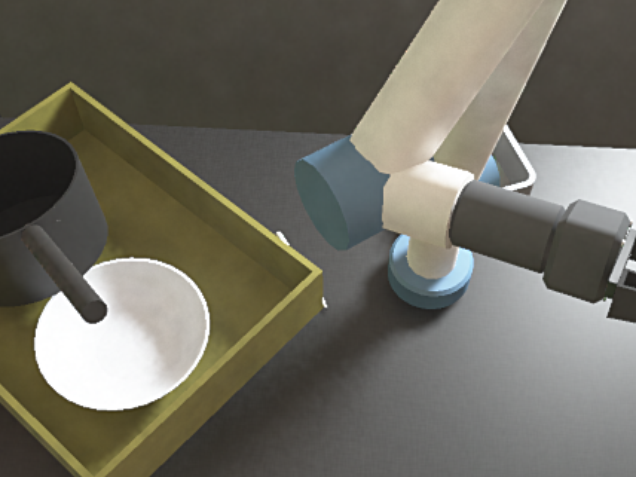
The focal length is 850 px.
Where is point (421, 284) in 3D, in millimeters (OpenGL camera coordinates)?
(111, -49, -904)

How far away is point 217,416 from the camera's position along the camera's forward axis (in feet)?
2.812

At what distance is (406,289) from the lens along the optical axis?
90.7cm

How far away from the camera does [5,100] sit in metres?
1.591

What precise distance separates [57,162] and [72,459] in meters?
0.346

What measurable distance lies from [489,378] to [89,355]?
0.417 metres

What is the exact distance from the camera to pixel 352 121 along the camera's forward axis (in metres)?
1.570

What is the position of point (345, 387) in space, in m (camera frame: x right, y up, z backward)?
(0.029, -0.154, -0.874)

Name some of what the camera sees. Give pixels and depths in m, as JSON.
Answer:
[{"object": "bowl", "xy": [128, 341], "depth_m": 0.900}, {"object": "pot", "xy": [2, 204], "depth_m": 0.979}]

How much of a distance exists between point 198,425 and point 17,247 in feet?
0.808

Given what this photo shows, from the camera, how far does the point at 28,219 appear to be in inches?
38.06

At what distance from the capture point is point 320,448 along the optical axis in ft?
2.746

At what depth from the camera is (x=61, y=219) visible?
84.3 cm

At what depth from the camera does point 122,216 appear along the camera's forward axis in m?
0.998
